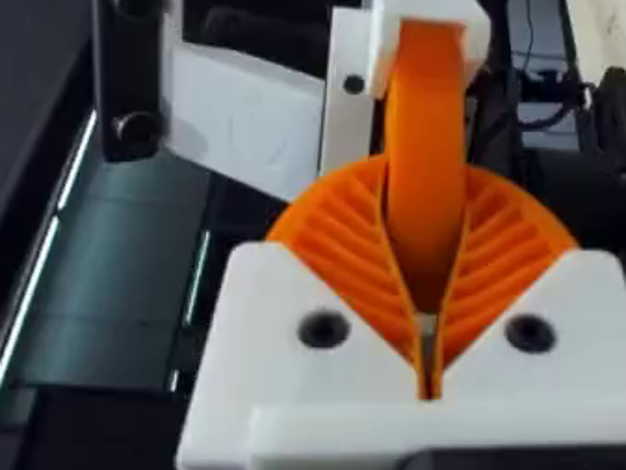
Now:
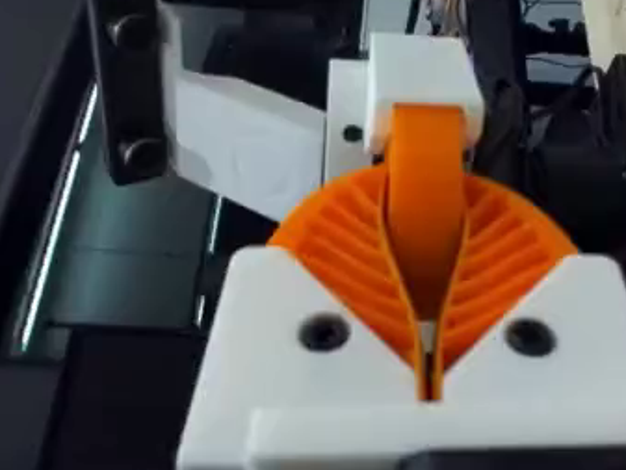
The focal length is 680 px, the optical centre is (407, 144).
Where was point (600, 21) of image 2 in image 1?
[592, 43]
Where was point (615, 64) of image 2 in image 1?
[608, 77]
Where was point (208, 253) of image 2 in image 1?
[185, 326]
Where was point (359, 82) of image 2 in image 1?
[362, 29]
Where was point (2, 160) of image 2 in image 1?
out of view
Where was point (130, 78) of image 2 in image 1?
[128, 48]
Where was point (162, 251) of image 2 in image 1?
[138, 316]
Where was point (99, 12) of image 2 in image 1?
out of view
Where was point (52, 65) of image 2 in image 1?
[38, 122]
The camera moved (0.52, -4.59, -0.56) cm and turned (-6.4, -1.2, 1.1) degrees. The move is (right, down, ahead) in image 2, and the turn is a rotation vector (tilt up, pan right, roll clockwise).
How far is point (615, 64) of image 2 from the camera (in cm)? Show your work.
Same point in image 1: (608, 77)
Lens distortion: small
Without the rotation = (608, 77) rotated by (6.4, 1.2, -1.1) degrees = (625, -6)
Shift in y = -6 - 64 = -70 px
Pixels from centre = -6 - 144 = -150 px
Depth = (focal length * move down - pixels from centre * move ahead) / shift = (680 * (-4.59) - (-150) * (-0.56)) / (-70) = (-3121.2 - 84) / (-70) = -3205.2 / (-70) = 45.8 cm
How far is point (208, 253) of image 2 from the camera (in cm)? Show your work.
Same point in image 1: (185, 326)
Lens distortion: small
Without the rotation = (185, 326) rotated by (6.4, 1.2, -1.1) degrees = (208, 250)
Shift in y = 250 - 253 = -3 px, too small to triangulate
Depth by eye ~ 311.3 cm
